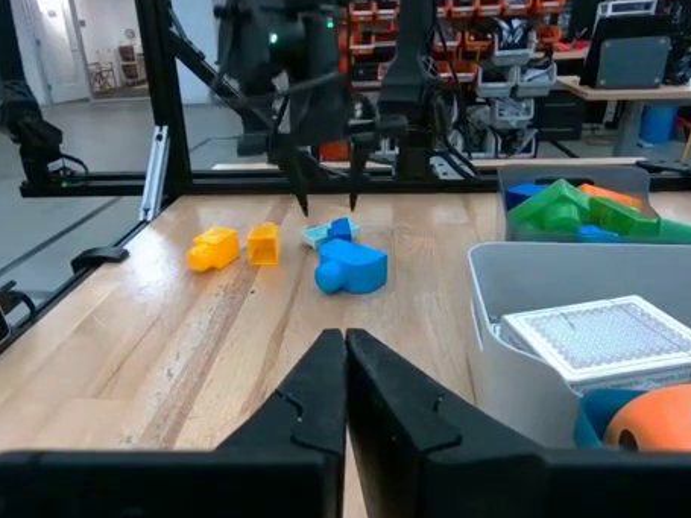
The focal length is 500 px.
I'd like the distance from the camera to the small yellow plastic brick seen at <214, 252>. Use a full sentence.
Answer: Seen from the camera, the small yellow plastic brick seen at <214, 252> lies at a depth of 524 millimetres.
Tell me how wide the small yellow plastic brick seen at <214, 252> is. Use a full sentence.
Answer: To fit around the small yellow plastic brick seen at <214, 252>, the fingers should spread 54 millimetres.
